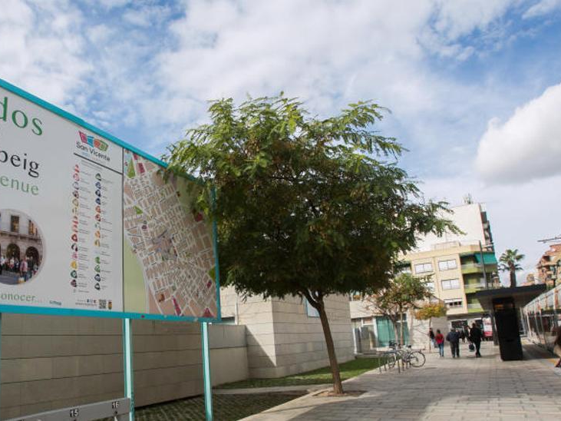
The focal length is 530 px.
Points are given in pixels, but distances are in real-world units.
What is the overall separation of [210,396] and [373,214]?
4926 mm

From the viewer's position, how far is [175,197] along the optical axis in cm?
920

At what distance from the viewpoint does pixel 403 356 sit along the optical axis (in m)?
21.2

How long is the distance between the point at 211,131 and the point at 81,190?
13.0 ft

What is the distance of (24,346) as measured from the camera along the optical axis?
1046cm

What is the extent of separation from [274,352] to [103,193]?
46.3ft

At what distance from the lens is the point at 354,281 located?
1248 cm

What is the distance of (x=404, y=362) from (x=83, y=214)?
17.5 metres

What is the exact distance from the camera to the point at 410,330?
48.3 meters

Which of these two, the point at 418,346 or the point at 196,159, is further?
the point at 418,346

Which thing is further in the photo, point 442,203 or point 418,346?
point 418,346

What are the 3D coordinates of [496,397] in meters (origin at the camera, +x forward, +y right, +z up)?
(11.51, 4.49, -3.91)

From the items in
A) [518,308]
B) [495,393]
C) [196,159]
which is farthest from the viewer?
[518,308]

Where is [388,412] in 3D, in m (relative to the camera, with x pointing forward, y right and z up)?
(10.00, 1.98, -3.75)

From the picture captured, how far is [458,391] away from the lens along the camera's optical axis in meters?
12.9

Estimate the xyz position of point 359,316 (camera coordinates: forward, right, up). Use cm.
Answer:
(5093, 740, -1008)

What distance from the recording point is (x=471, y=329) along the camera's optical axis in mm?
28211

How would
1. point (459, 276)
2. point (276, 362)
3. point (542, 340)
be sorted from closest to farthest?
point (276, 362), point (542, 340), point (459, 276)

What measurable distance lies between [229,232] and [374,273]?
3442mm

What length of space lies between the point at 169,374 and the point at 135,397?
5.76 ft

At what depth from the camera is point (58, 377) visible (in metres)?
11.2

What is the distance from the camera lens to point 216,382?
17443 mm

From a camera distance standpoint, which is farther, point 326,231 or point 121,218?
point 326,231
